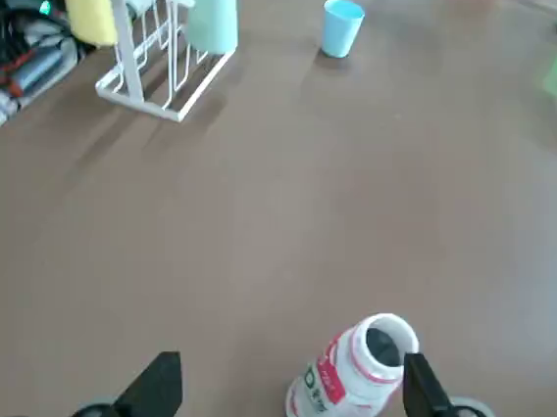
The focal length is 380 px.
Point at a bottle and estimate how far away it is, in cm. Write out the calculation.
Position in the image: (343, 378)
Edge pixels: (324, 352), (382, 408)
Size in pixels = sqrt((382 - 324)^2 + (408 - 352)^2) = 81 px
Actual size ≈ 5.2 cm
Depth = focal length * actual size / size in pixels = 380 * 5.2 / 81 = 24.4 cm
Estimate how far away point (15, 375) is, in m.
0.341
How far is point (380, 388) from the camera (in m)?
0.227
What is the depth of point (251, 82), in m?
0.657
